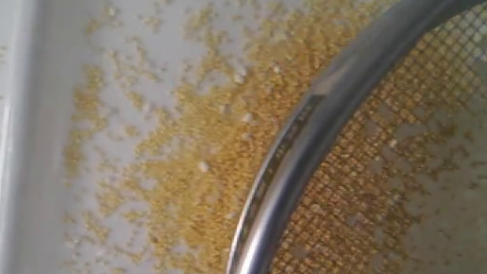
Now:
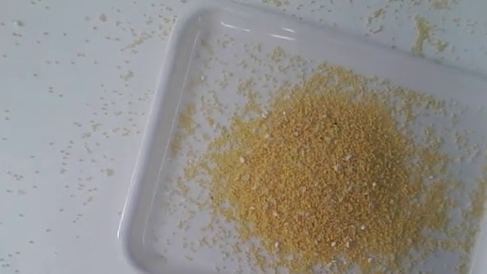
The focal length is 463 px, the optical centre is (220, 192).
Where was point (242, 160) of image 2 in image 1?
[203, 167]
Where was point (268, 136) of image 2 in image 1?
[249, 118]
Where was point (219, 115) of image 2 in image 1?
[153, 86]
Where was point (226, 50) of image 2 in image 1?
out of view
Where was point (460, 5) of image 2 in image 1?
out of view
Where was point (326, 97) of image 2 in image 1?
[352, 30]
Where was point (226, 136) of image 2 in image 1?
[169, 126]
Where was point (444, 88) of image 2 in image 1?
out of view
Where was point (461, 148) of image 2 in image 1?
out of view
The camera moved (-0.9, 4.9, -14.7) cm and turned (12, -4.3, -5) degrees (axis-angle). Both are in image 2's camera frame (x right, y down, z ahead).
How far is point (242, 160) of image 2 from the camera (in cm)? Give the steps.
Match in image 1: (203, 167)
Lens distortion: small
Corrected for the turn = (203, 167) rotated by (-12, 4.3, 5) degrees = (236, 265)
Shift in y = 265 - 160 = 105 px
Pixels from centre = 265 - 192 = 73 px
Depth = (focal length * move down - pixels from centre * move ahead) / shift = (463 * 4.9 - 73 * (-14.7)) / 105 = (2268.7 - (-1073.1)) / 105 = 3341.8 / 105 = 31.8 cm
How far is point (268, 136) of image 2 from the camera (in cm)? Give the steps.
Match in image 1: (249, 118)
Lens distortion: small
Corrected for the turn = (249, 118) rotated by (-12, 4.3, 5) degrees = (286, 220)
Shift in y = 220 - 136 = 84 px
Pixels from centre = 220 - 192 = 28 px
Depth = (focal length * move down - pixels from centre * move ahead) / shift = (463 * 4.9 - 28 * (-14.7)) / 84 = (2268.7 - (-411.6)) / 84 = 2680.3 / 84 = 31.9 cm
